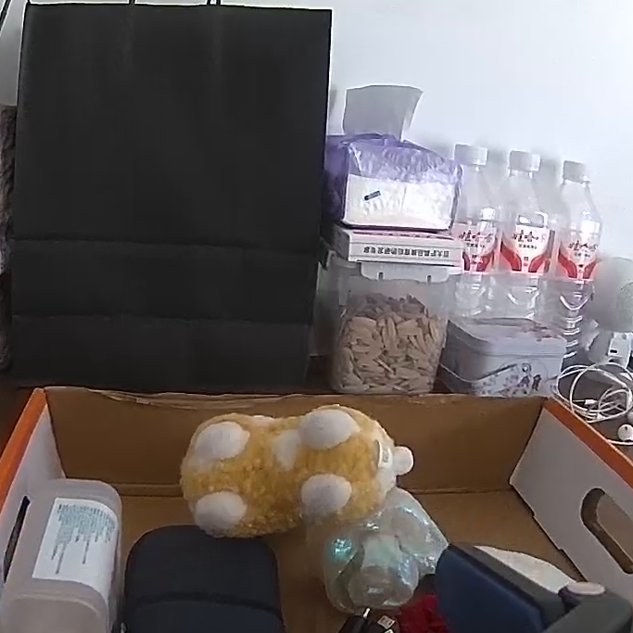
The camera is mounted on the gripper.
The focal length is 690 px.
Q1. is a 12 centimetres opening between the fingers wide enough for the yellow plush toy? (yes/no)
A1. yes

Q2. In the displayed image, does the yellow plush toy lie down or up relative to the black paper bag at pixel x=171, y=130?
A2. down

Q3. Camera-relative depth: does the black paper bag at pixel x=171, y=130 move closer or farther to get to the yellow plush toy?
A3. closer

Q4. The black paper bag at pixel x=171, y=130: which way does the red cardboard box at pixel x=506, y=473 have to move to get there, right or left?
A4. left

Q5. In screen terms, is the black paper bag at pixel x=171, y=130 up or down from the red cardboard box at pixel x=506, y=473?
A5. up

